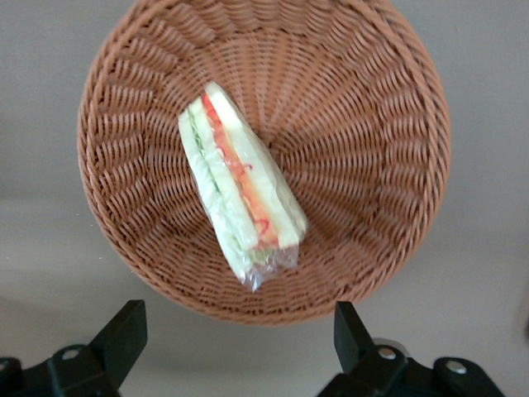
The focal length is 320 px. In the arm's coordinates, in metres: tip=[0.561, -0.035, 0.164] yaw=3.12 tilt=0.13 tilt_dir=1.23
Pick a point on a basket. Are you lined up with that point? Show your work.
Basket: pixel (333, 80)
Spot straight below the gripper: (249, 270)
Offset right in the image ≈ 0.064 m
Offset up in the image ≈ 0.117 m
Image right, in the arm's axes = (cos(yaw), sin(yaw)) = (cos(3.12), sin(3.12)) = (-1.000, 0.022)
Image up, in the arm's axes = (-sin(yaw), cos(yaw)) = (-0.022, -1.000)
Move = offset right × image right + offset up × image up = 0.064 × (-1.000, 0.022) + 0.117 × (-0.022, -1.000) = (-0.067, -0.116) m
Target = tip + move = (0.561, -0.035) + (-0.067, -0.116) = (0.494, -0.151) m
Distance to move = √((-0.067)² + (-0.116)²) = 0.134 m
Lined up (within 0.02 m)? 0.134 ≥ 0.02, so no
